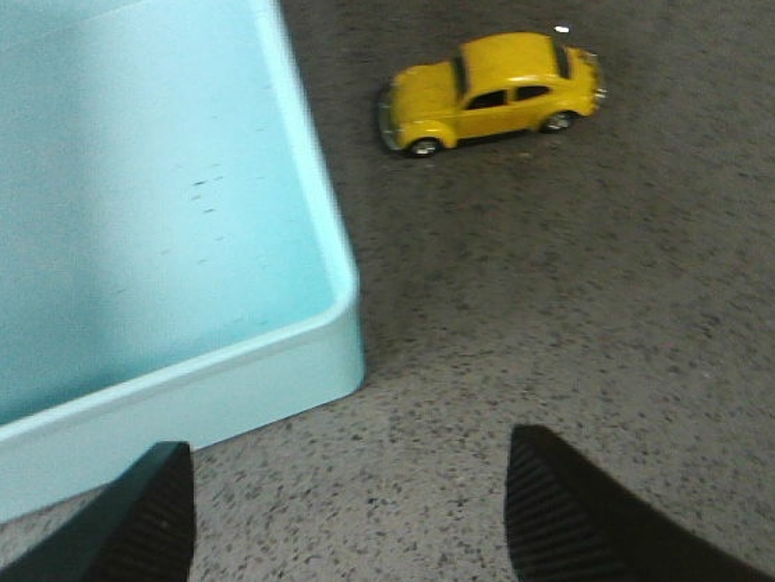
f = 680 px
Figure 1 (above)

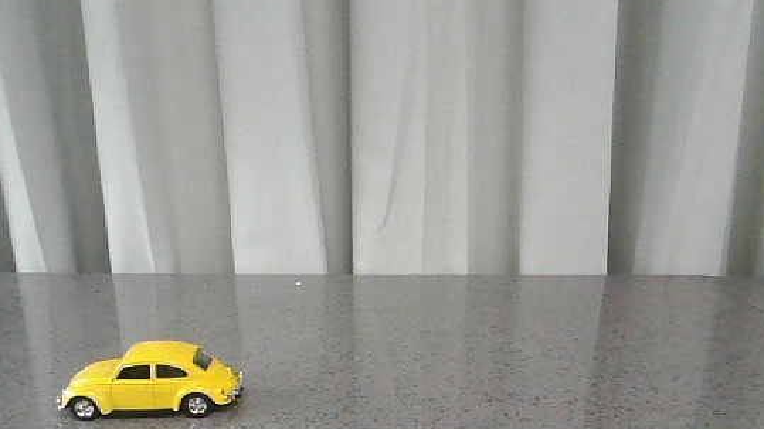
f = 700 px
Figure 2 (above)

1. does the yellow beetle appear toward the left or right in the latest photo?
left
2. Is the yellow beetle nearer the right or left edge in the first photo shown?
right
